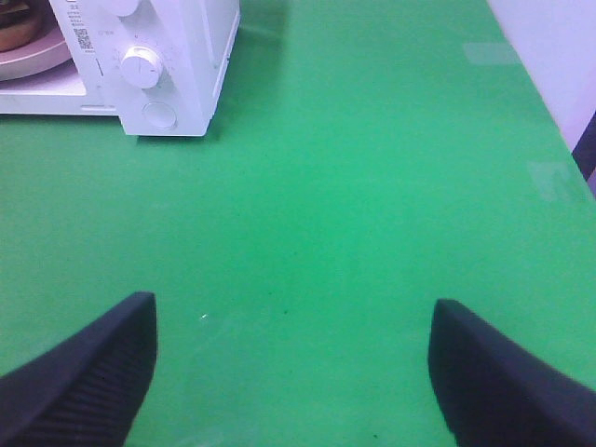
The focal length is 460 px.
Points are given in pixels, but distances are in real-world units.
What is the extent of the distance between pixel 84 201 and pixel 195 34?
0.20 meters

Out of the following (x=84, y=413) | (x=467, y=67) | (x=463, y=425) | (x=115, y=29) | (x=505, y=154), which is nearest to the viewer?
(x=84, y=413)

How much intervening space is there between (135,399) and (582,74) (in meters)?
0.58

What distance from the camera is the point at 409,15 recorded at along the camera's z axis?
719 millimetres

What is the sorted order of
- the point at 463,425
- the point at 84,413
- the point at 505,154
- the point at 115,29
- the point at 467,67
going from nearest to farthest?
1. the point at 84,413
2. the point at 463,425
3. the point at 115,29
4. the point at 505,154
5. the point at 467,67

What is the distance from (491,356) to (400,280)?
318 millimetres

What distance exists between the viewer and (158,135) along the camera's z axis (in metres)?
0.52

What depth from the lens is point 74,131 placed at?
549 mm

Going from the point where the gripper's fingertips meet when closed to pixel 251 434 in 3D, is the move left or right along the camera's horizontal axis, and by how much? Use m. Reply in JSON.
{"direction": "left", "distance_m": 0.033}

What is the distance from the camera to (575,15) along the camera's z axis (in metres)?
0.53

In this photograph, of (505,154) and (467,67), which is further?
(467,67)

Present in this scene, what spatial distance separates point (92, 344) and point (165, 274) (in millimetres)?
344

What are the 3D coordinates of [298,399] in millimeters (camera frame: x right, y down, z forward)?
(0, 142, 345)

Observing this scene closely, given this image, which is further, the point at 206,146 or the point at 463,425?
the point at 206,146

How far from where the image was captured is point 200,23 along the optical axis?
18.86 inches

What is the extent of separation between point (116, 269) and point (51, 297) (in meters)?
0.06

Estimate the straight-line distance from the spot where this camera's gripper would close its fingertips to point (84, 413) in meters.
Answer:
0.06

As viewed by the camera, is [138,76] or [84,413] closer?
[84,413]

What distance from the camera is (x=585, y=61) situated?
52.3 cm

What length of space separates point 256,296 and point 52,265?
0.19 m

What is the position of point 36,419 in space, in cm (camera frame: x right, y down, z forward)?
(-3.3, 2.7, 6.0)

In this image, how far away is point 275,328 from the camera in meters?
0.38

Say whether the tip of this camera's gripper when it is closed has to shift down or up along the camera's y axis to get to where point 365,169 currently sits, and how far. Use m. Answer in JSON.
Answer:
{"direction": "up", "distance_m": 0.071}

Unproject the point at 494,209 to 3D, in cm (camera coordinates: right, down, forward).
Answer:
(19.2, 0.3, 46.1)

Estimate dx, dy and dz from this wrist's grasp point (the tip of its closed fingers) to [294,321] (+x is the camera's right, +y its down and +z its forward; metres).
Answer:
(-0.003, 0.064, 0.264)

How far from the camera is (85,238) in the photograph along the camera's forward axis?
1.457 ft

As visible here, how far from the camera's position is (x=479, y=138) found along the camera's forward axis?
0.53 m
